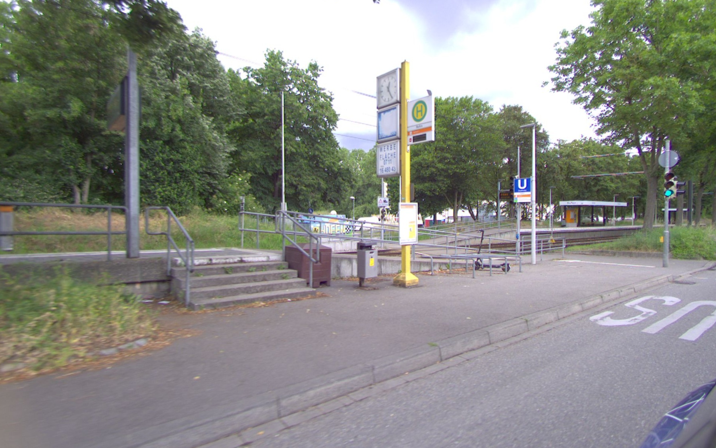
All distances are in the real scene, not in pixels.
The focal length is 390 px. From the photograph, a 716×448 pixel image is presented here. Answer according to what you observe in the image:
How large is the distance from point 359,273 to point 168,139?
46.8 feet

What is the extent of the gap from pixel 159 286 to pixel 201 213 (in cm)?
1351

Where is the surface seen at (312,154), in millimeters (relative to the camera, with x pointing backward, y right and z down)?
(-28596, -3318, -4861)

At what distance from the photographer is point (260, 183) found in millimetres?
26551

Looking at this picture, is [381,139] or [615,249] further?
[615,249]

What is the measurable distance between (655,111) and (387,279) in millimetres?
16633

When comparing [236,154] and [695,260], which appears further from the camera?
[236,154]

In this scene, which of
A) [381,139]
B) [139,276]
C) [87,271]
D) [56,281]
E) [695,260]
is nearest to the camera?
[56,281]

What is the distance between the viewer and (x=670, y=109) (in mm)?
16024

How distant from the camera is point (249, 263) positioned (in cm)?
773

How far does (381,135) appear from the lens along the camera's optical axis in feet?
30.1

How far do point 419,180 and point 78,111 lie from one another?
24.1 meters

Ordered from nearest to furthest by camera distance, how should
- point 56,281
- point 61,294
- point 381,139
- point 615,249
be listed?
point 61,294
point 56,281
point 381,139
point 615,249

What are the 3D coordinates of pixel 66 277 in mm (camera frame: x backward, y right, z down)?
(-5287, -3876, 681)

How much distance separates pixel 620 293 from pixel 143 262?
30.2 feet

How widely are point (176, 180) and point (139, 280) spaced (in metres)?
13.5

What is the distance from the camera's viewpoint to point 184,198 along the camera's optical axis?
19.4 metres

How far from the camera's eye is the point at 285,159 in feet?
91.7

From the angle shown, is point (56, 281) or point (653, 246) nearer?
point (56, 281)

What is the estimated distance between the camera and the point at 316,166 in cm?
2825

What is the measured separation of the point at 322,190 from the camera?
27101 mm

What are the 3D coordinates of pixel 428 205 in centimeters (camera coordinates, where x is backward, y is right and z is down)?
(-3715, 667, -170)

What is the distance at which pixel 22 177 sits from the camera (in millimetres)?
16228
